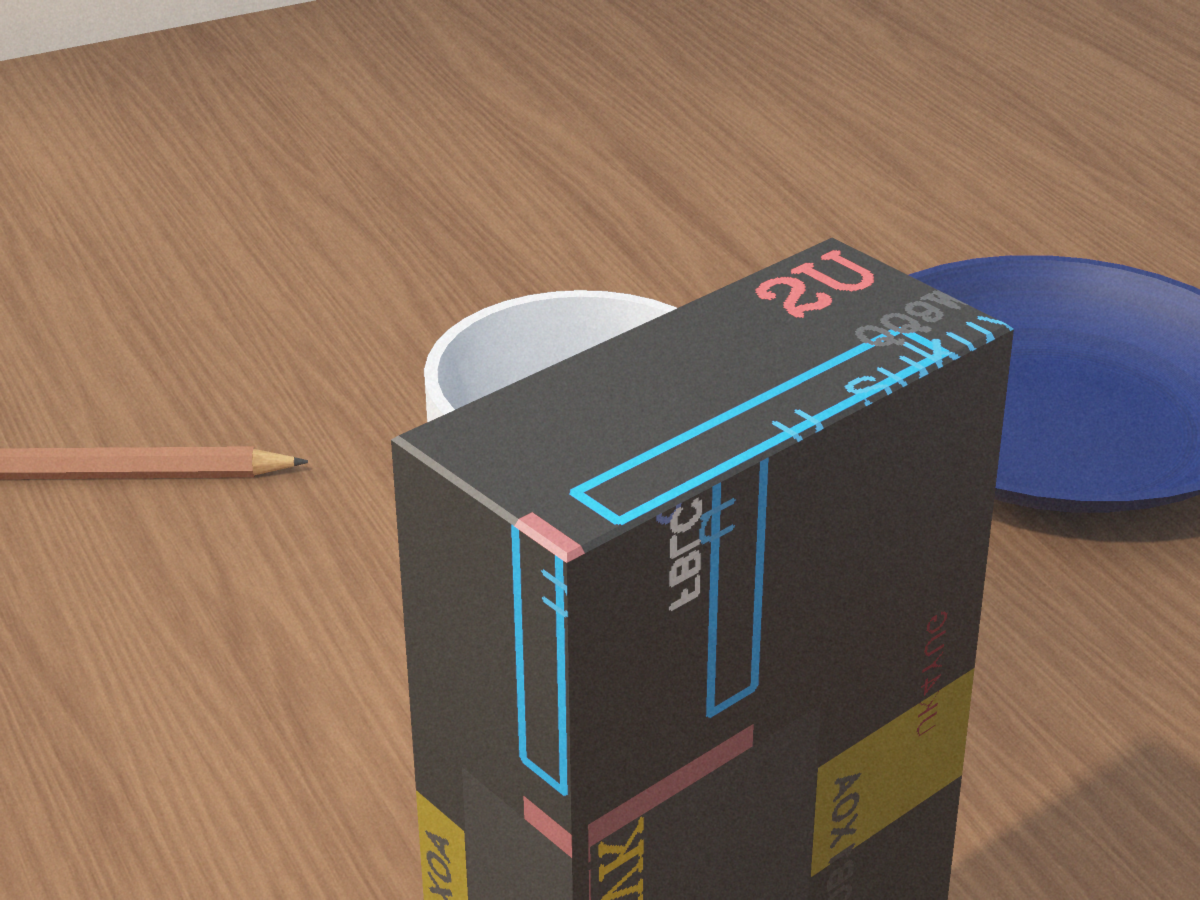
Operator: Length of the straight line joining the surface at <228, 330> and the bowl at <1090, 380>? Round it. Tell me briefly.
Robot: Straight line: 26cm.
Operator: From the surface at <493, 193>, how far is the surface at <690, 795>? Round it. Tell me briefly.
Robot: Best guess: 45cm.
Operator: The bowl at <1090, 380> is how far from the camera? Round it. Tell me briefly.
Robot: Close to 65cm.
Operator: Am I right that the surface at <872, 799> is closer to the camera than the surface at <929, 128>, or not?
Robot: Yep.
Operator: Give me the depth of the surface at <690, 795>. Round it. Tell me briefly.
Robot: Estimated at 34cm.
